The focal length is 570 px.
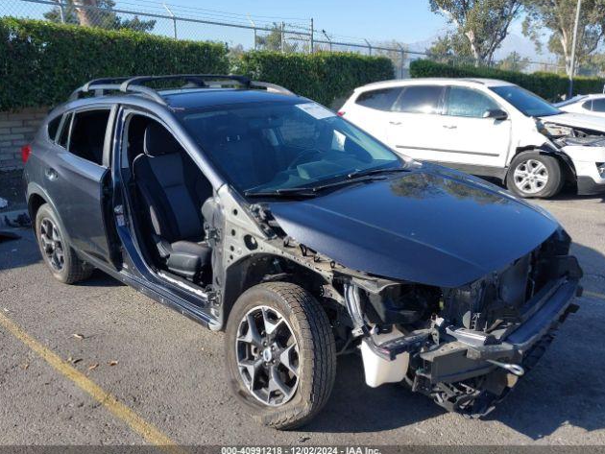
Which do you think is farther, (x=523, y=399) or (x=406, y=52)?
(x=406, y=52)

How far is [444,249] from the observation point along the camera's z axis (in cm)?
293

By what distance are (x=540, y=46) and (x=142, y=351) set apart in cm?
7759

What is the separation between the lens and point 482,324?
286 cm

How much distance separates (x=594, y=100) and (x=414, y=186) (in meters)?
11.4

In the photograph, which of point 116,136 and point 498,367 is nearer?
point 498,367

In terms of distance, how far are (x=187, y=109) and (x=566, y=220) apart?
540 centimetres

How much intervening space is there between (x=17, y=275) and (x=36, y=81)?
4645mm

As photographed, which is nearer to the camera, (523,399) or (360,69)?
(523,399)

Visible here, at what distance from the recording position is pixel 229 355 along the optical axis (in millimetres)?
3329

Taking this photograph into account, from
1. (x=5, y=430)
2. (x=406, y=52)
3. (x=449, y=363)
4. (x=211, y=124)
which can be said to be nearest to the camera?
(x=449, y=363)

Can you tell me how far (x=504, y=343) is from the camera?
2766mm

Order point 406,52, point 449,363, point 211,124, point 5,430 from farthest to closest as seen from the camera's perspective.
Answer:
1. point 406,52
2. point 211,124
3. point 5,430
4. point 449,363

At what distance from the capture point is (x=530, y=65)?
110 ft

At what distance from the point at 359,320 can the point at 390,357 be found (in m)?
0.26

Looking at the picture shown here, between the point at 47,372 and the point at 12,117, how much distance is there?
707 cm

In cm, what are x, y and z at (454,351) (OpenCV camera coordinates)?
(71, 59, 269)

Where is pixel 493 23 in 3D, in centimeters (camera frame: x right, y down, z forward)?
(1100, -1175, 3316)

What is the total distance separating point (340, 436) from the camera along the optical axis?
3096mm

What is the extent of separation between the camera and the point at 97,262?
15.1ft

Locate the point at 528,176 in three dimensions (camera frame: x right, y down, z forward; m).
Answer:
(3.33, -0.75, 8.45)

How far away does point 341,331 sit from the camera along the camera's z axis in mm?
3153

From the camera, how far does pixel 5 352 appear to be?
412 cm
